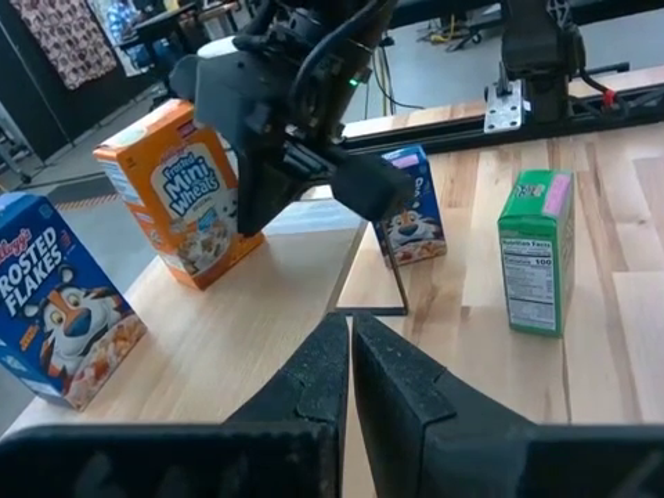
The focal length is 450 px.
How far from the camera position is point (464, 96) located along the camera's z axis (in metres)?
2.953

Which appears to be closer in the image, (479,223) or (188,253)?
(188,253)

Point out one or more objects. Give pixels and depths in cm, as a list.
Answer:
- shelf (292, 270): 32.8 cm

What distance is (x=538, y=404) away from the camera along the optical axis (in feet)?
1.146

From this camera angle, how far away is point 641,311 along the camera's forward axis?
387mm

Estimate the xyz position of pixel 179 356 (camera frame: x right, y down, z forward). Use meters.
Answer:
(-0.101, 0.071, 0.290)

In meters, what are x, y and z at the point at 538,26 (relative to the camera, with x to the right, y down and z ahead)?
(0.248, -0.267, 0.551)

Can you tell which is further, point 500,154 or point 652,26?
point 652,26

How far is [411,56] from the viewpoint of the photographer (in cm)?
393.9

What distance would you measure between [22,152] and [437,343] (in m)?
5.191

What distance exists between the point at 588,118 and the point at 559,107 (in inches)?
1.55

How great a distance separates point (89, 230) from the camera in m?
3.013

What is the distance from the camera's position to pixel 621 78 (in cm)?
70.1

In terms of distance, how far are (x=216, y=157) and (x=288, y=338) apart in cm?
14.3

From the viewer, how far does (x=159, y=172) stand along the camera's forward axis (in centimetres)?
29.7

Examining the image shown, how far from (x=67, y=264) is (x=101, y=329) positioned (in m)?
0.050

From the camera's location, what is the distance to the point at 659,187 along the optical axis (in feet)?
1.641

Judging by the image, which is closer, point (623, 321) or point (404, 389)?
point (404, 389)
